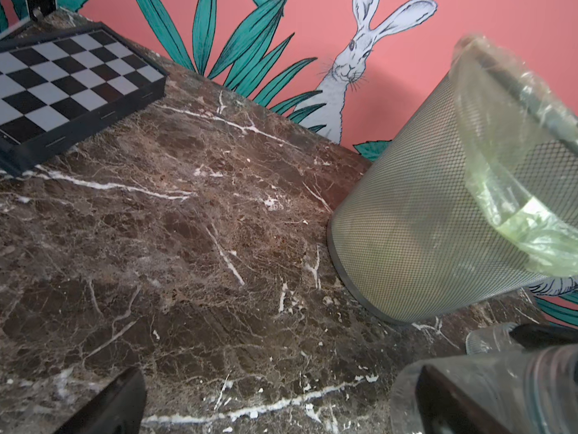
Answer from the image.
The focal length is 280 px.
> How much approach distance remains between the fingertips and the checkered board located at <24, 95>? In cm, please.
I'd say 26.2 centimeters.
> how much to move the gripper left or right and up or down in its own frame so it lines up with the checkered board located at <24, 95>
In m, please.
Move 0.272 meters left and 0.068 meters up.
